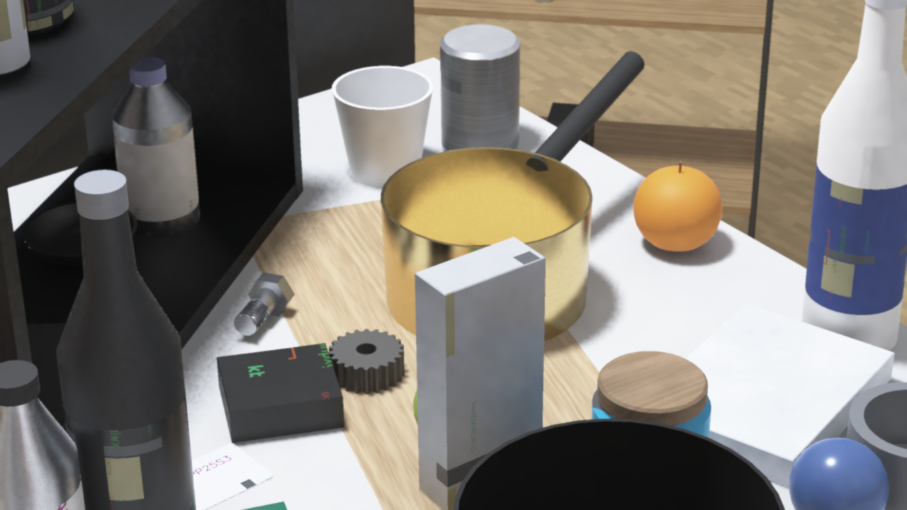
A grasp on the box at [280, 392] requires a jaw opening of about 0.09 meters.
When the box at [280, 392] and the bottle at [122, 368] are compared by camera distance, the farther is the box.
